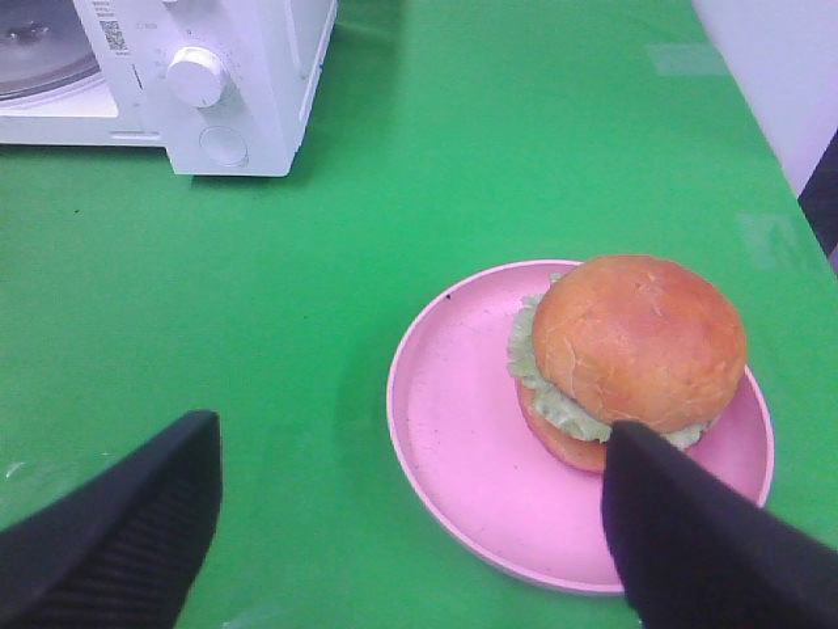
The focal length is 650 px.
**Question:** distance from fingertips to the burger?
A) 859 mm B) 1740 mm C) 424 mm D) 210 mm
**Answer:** D

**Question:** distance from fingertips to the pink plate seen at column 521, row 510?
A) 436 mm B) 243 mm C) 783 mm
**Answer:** B

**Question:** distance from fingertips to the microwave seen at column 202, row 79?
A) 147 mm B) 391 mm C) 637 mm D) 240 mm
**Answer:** B

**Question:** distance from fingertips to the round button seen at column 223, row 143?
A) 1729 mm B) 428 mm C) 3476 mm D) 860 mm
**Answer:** B

